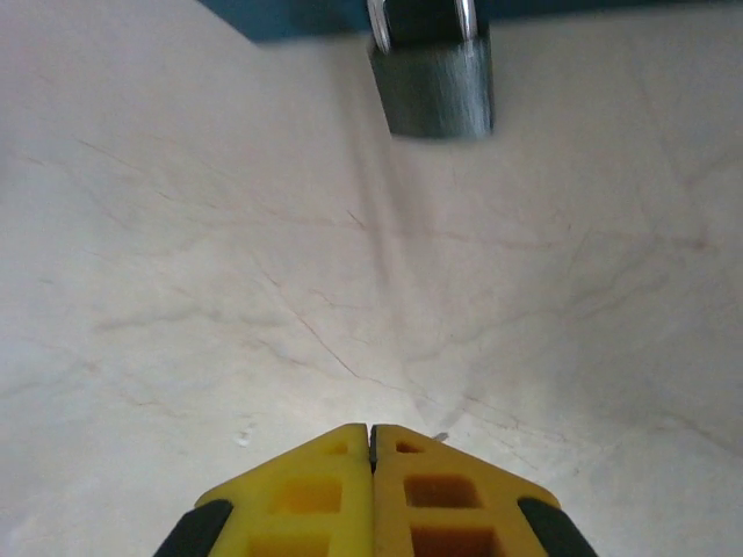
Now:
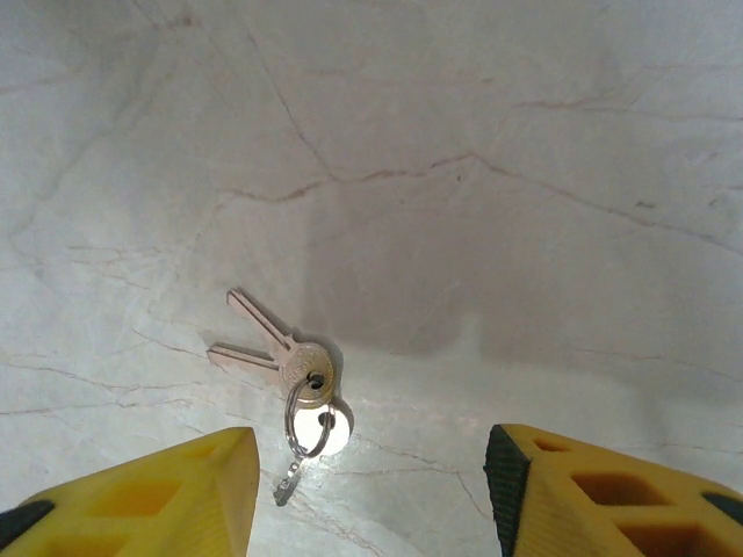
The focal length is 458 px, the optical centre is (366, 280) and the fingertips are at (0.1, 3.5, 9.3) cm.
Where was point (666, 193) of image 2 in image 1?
out of view
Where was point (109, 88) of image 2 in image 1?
[577, 274]
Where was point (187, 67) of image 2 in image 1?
[680, 286]
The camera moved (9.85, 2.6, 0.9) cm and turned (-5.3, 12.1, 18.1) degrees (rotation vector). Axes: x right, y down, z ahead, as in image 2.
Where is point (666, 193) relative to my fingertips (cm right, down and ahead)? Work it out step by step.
Same point in image 1: out of view, so can't triangulate
Depth ≈ 10.6 cm
Right of the camera ≈ 7.1 cm
Down from the camera ≈ -2.0 cm
From the fingertips = (right, down, depth) - fingertips = (7.1, -2.0, 10.6) - (0.1, 3.5, 9.3) = (7.0, -5.5, 1.3) cm
Between the fingers? no
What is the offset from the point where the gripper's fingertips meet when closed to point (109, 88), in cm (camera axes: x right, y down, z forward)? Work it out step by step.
Same point in image 1: (577, 274)
Lens distortion: small
Without the rotation = (577, 274) rotated by (5.3, -12.1, -18.1) degrees = (454, 187)
Disparity in x = 454 - 109 = 345 px
Pixels from centre = 454 - 366 = 88 px
Depth = (focal length · move right - pixels from centre · move ahead) / disparity = (458 · 9.85 - 88 · 0.9) / 345 = (4511.3 - 79.2) / 345 = 4432.1 / 345 = 12.8 cm
Right of the camera = (x - centre x) · depth / focal length = (109 - 366) · 12.8 / 458 = -7.2 cm
Down from the camera = (y - centre y) · depth / focal length = (88 - 280) · 12.8 / 458 = -5.4 cm
From the fingertips = (right, down, depth) - fingertips = (-7.2, -5.4, 12.8) - (0.1, 3.5, 9.3) = (-7.3, -8.9, 3.5) cm
Between the fingers? no
